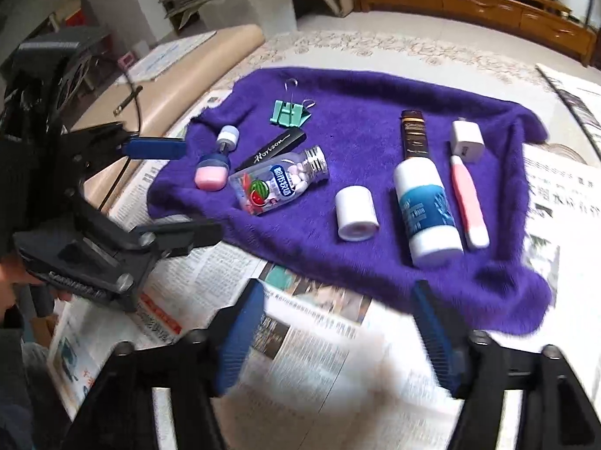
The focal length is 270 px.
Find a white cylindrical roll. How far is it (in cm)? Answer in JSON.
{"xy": [357, 223], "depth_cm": 19.1}
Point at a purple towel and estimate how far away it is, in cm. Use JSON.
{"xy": [355, 121], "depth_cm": 28.2}
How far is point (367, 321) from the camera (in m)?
0.18
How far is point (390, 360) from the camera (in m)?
0.16
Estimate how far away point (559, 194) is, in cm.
20.4
